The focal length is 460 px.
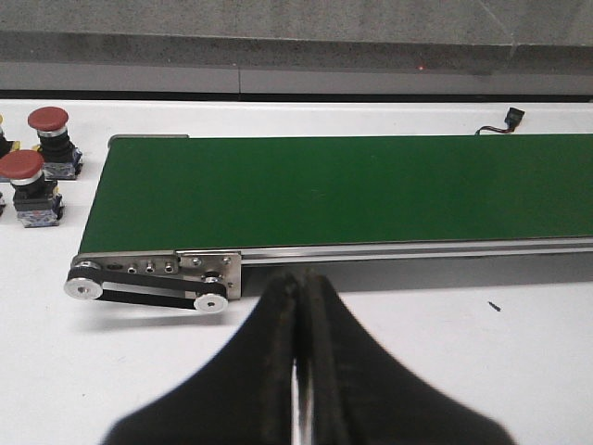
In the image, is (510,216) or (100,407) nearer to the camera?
(100,407)

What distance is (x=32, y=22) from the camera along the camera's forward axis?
22.35 inches

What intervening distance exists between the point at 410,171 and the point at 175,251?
0.242 metres

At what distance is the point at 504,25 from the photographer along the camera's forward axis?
0.675m

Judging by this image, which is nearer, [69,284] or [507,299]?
[69,284]

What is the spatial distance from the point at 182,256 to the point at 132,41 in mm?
339

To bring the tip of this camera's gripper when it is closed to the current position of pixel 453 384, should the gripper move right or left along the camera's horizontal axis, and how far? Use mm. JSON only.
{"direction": "right", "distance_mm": 131}

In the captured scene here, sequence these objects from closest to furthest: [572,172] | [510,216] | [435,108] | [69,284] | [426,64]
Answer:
1. [69,284]
2. [510,216]
3. [572,172]
4. [426,64]
5. [435,108]

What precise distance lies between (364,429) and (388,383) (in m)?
0.015

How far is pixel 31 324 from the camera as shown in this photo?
15.42 inches

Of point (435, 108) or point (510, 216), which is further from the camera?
point (435, 108)

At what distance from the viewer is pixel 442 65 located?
25.32 inches

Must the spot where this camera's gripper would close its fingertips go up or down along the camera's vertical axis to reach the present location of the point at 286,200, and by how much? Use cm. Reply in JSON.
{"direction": "up", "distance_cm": 3.6}

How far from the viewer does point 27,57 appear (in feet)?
1.905

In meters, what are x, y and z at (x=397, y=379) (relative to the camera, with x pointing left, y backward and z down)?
(-0.015, -0.067, 0.026)

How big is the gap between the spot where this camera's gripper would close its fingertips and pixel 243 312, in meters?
0.312

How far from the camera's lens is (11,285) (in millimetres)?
417

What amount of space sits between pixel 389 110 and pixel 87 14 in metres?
0.427

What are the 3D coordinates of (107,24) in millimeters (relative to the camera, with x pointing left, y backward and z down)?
(240, -581, -226)

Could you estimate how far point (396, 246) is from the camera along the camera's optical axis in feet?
1.299

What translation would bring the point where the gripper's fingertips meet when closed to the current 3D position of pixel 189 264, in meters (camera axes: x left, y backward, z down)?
(0.089, -0.261, 0.017)

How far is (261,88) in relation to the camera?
655 mm

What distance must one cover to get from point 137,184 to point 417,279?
0.286 meters

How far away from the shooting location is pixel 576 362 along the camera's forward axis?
41.0 cm

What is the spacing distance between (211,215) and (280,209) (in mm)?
61

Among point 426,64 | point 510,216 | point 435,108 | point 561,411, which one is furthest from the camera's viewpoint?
point 435,108

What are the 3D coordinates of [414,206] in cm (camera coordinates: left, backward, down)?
(-11.0, -42.8, 0.3)
